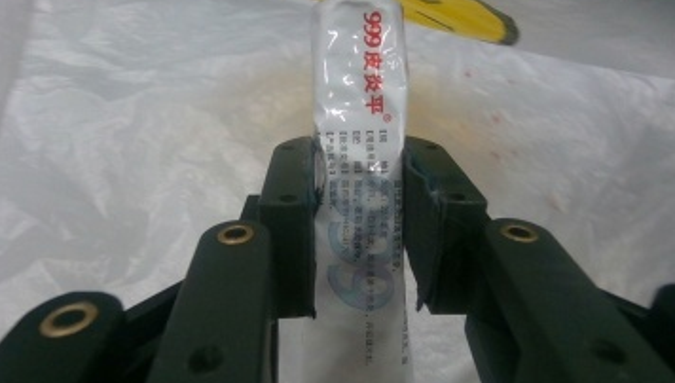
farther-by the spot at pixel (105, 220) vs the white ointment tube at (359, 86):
74 millimetres.
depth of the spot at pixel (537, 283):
65 millimetres.
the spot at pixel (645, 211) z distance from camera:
191 millimetres.
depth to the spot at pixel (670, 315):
63 millimetres.
